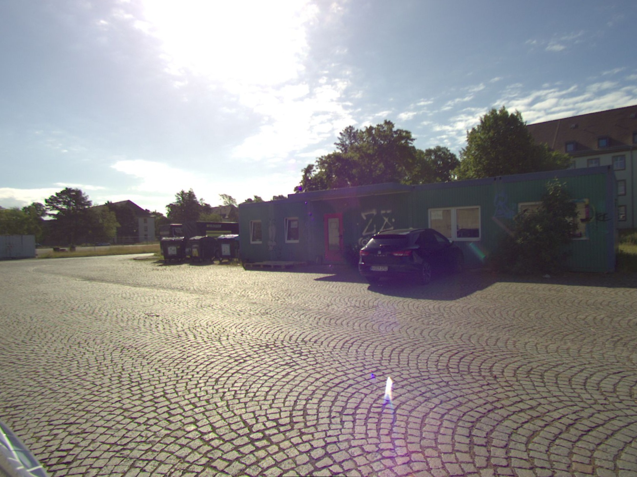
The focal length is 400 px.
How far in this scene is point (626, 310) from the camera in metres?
6.62

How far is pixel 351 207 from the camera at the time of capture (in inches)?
646

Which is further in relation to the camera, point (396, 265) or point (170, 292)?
point (170, 292)

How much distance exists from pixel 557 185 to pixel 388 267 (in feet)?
19.5

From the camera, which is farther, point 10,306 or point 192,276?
point 192,276

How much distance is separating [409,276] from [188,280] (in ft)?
27.4

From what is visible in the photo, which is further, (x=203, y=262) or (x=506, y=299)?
(x=203, y=262)

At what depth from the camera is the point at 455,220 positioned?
13.9 meters

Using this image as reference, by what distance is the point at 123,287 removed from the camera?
13.3m

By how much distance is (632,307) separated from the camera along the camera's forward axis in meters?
6.85

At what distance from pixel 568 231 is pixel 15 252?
168 feet

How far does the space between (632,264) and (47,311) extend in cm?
1548

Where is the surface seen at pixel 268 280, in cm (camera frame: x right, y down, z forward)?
(-162, 133, 1284)

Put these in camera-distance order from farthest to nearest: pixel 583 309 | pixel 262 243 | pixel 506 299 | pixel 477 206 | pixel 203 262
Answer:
1. pixel 203 262
2. pixel 262 243
3. pixel 477 206
4. pixel 506 299
5. pixel 583 309

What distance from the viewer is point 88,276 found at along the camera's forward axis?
57.7 feet

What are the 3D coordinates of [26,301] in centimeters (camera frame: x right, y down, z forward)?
(-743, 155, 1006)

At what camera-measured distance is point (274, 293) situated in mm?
10227

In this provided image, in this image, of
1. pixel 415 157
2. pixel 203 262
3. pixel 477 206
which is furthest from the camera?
pixel 415 157

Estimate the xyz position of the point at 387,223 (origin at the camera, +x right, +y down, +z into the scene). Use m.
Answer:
(2.67, -0.54, 15.40)

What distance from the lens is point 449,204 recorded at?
13.9m

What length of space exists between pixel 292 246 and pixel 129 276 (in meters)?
7.15

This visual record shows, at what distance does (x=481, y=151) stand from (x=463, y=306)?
109 feet

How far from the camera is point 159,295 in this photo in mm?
10825
